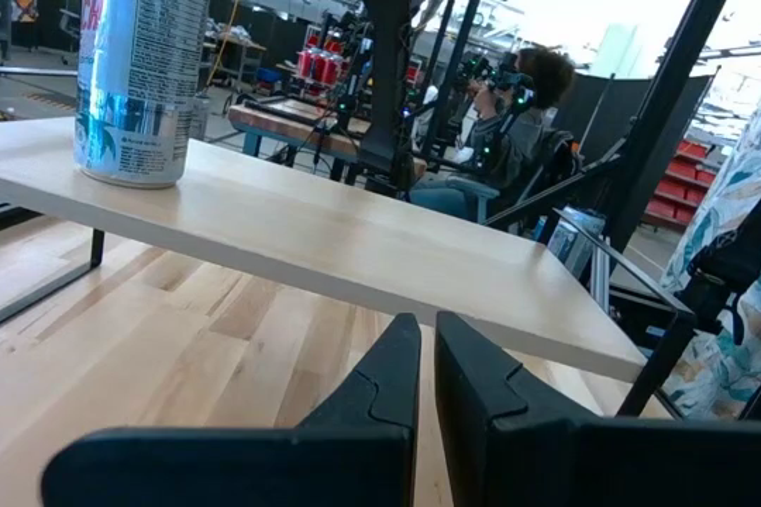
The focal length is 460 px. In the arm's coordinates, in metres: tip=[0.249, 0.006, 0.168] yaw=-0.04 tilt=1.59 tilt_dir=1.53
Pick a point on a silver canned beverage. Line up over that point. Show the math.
Silver canned beverage: pixel (141, 34)
Going straight down, the gripper lands: below the image
Offset right in the image ≈ -0.147 m
Offset up in the image ≈ 0.150 m
Image right, in the arm's axes = (cos(yaw), sin(yaw)) = (cos(-0.04), sin(-0.04)) = (0.999, -0.040)
Image up, in the arm's axes = (-sin(yaw), cos(yaw)) = (0.040, 0.999)
Move = offset right * image right + offset up * image up = -0.147 * (0.999, -0.040) + 0.150 * (0.040, 0.999) = (-0.141, 0.156) m
Goal = tip + move = (0.249, 0.006) + (-0.141, 0.156) = (0.108, 0.162) m
Distance to move = sqrt((-0.141)^2 + 0.156^2) = 0.210 m
Already lined up (within 0.02 m)? 0.210 >= 0.02, so no
